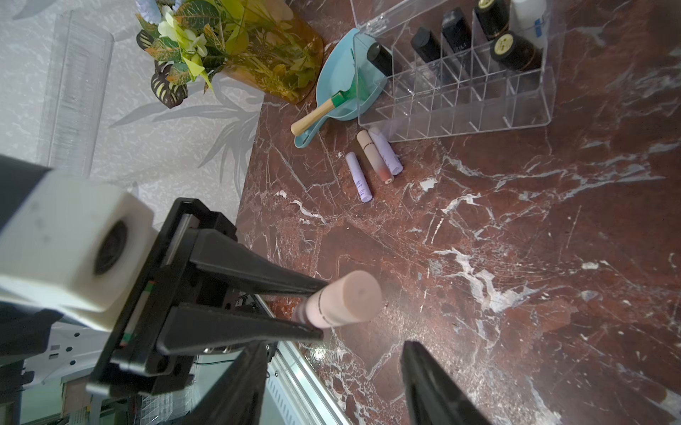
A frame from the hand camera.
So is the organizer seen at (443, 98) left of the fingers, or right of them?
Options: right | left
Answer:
right
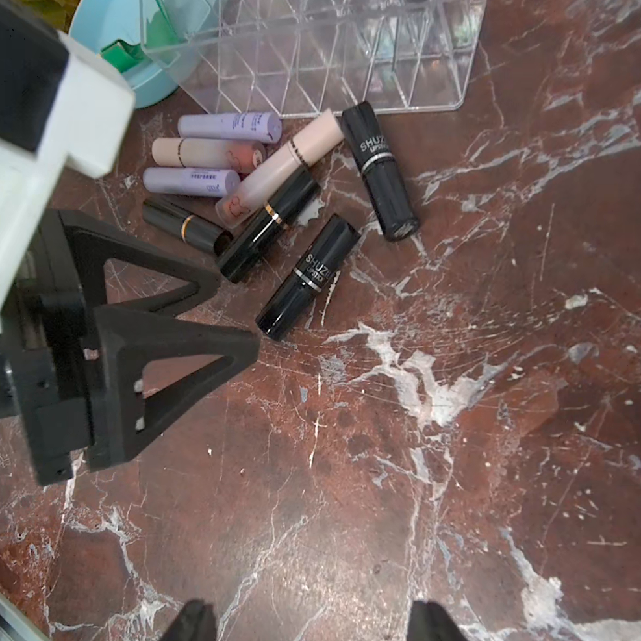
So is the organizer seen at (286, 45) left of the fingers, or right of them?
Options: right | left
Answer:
left
